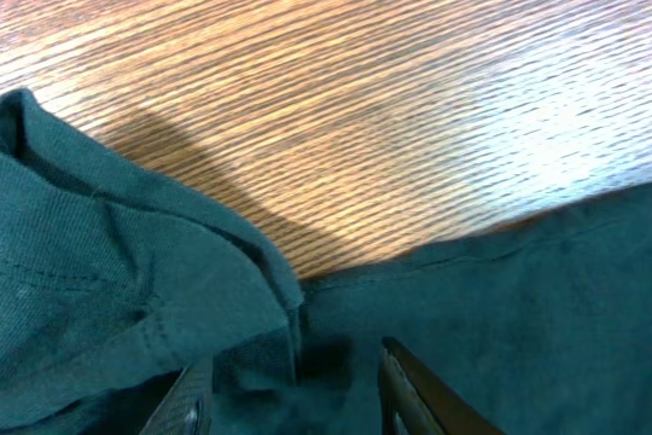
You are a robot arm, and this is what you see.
Operator: Is the long dark cloth garment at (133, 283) found on the right side of the jaws from the camera's view? (yes/no)
Robot: No
Operator: Tell me whether the long dark cloth garment is above or below the gripper axis in the wrist view, and how far.
Robot: Up by 1.9 centimetres
